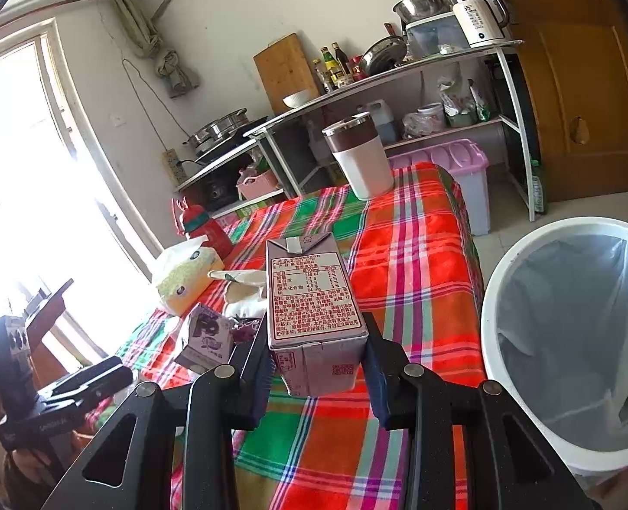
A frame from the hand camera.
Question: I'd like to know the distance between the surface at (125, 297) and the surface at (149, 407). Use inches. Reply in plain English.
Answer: Going straight from the surface at (125, 297) to the surface at (149, 407) covers 62.9 inches.

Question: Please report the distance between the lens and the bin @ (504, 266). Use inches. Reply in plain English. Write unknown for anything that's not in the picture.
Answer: From the lens, the bin @ (504, 266) is about 7.5 inches away.

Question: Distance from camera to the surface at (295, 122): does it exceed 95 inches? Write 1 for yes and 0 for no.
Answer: 0

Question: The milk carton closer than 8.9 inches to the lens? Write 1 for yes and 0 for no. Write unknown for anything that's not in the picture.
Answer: 1

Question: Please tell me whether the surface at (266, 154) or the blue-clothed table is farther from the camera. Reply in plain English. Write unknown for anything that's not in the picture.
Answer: unknown

